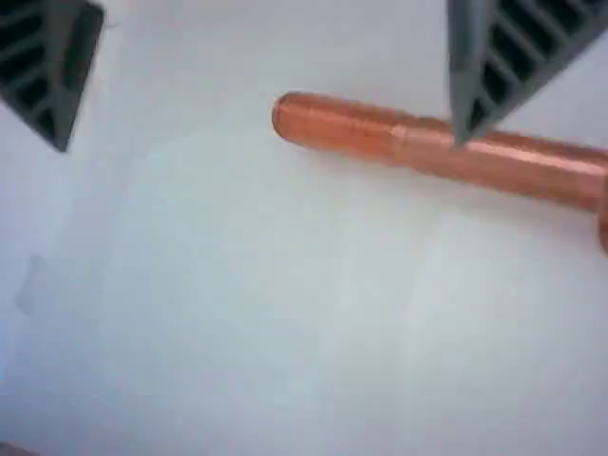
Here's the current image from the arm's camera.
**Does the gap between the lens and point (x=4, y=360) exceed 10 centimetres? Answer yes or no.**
Yes

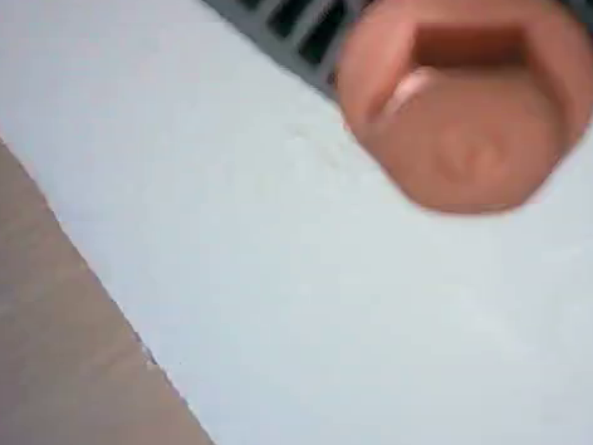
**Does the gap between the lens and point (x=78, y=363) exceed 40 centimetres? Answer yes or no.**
No

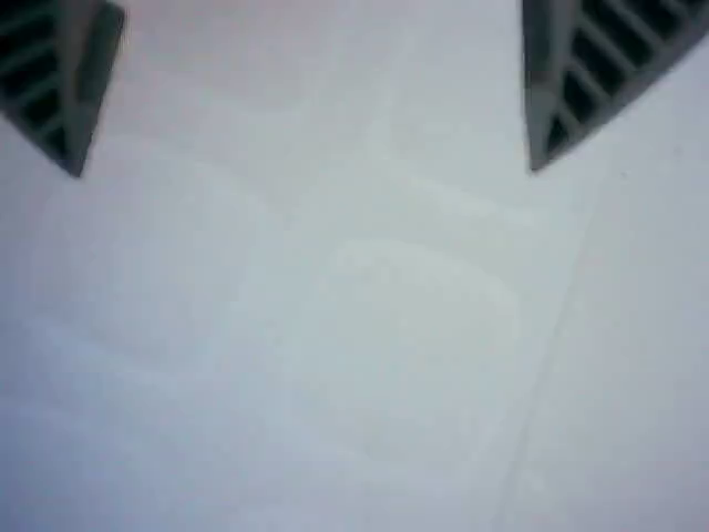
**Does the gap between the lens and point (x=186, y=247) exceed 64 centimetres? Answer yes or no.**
No

